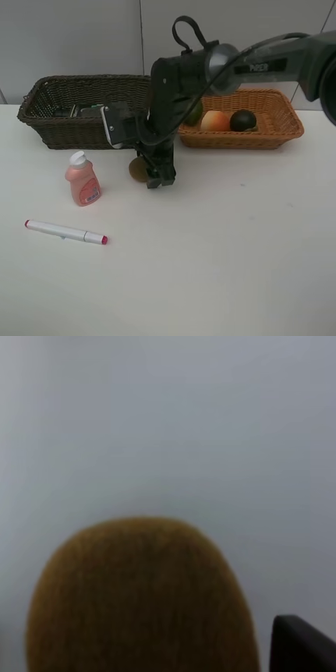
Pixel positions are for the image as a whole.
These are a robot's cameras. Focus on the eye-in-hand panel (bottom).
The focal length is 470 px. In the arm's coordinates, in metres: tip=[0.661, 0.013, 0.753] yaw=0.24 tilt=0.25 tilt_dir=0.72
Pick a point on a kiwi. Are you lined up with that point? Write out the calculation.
Kiwi: pixel (134, 600)
Spot straight below the gripper: (128, 644)
Offset right in the image: about -0.003 m
Offset up in the image: about 0.018 m
Image right, in the arm's axes = (cos(yaw), sin(yaw)) = (cos(0.24), sin(0.24)) = (0.971, 0.238)
Image up, in the arm's axes = (-sin(yaw), cos(yaw)) = (-0.238, 0.971)
Move = offset right * image right + offset up * image up = -0.003 * (0.971, 0.238) + 0.018 * (-0.238, 0.971) = (-0.007, 0.017) m
Goal = tip + move = (0.661, 0.013) + (-0.007, 0.017) = (0.654, 0.030) m
Length of the move = sqrt((-0.007)^2 + 0.017^2) = 0.018 m
Lined up (within 0.02 m)? 0.018 < 0.02, so yes
